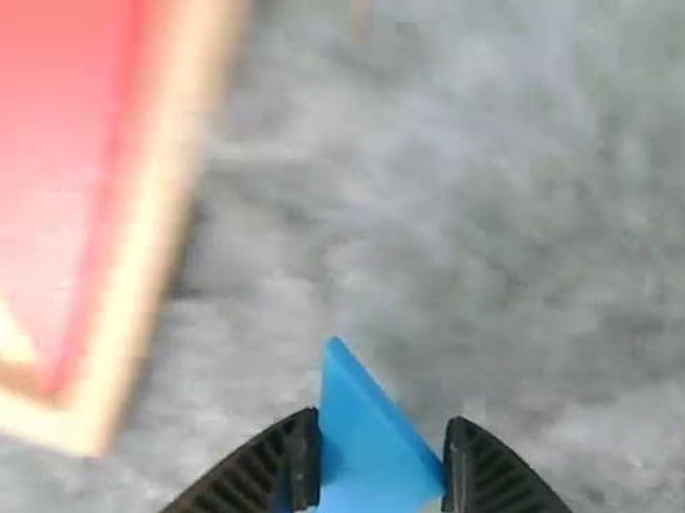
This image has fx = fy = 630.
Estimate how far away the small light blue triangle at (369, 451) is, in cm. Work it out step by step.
Real size ≈ 2.2 cm
Endpoints: (321, 449), (437, 456)
Size in the image = sqrt((437 - 321)^2 + (456 - 449)^2) = 116 px
Distance = focal length * real size / size in the image = 630 * 2.2 / 116 = 11.9 cm
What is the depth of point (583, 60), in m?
0.115
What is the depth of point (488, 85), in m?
0.118
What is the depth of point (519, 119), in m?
0.120
